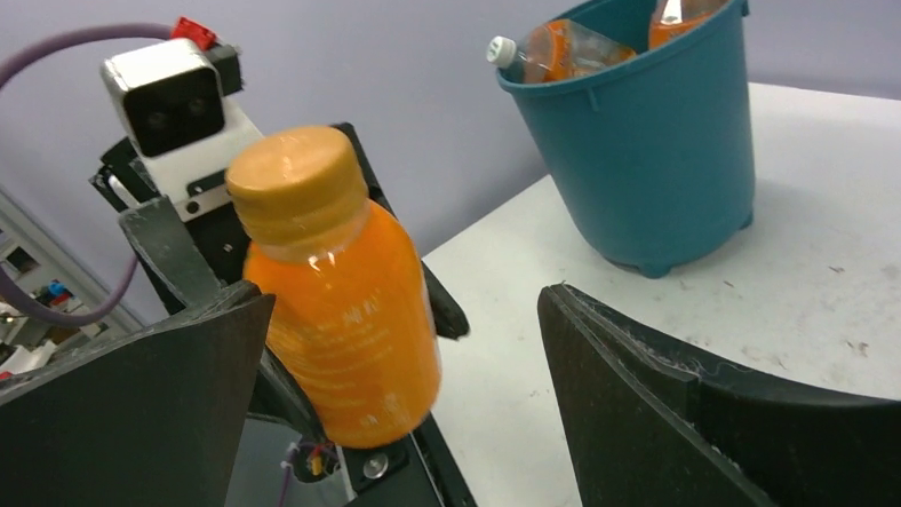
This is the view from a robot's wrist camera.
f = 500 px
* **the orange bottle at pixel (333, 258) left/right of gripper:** Left
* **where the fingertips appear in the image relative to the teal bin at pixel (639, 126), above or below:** Below
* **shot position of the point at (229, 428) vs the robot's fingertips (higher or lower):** Lower
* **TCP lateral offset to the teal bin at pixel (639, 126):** 21.2 centimetres right
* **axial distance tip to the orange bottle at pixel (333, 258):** 0.7 centimetres
